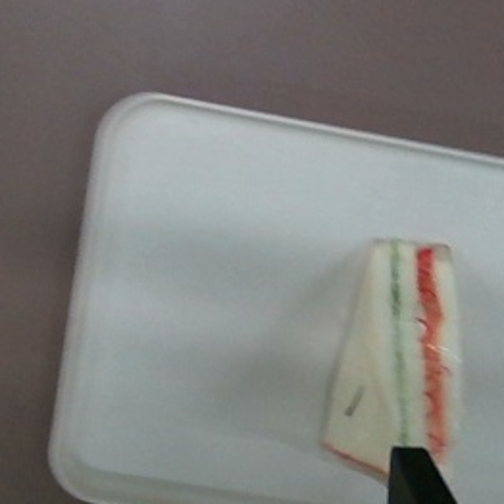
Which is bigger in real life, the sandwich or the tray located at (189,320)?
Answer:
tray
the move from the tray located at (189,320) to the sandwich located at (395,356) in camera left/right, up/down, forward/back? (in cm) A rough figure will do. Positive means right and down and forward.
Answer:
(+13, +2, +1)
